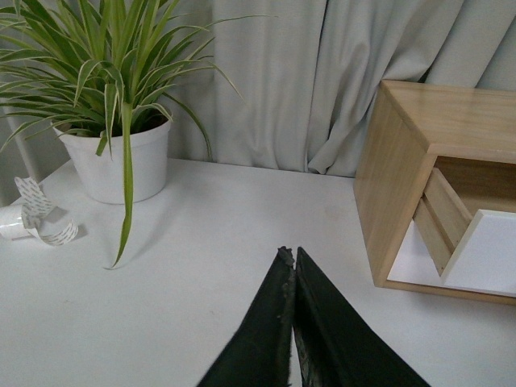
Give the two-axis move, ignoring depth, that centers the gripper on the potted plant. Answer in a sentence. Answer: Shift it 6.9in to the left and 0.7in up.
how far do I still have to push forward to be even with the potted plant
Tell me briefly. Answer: Approximately 10.2in.
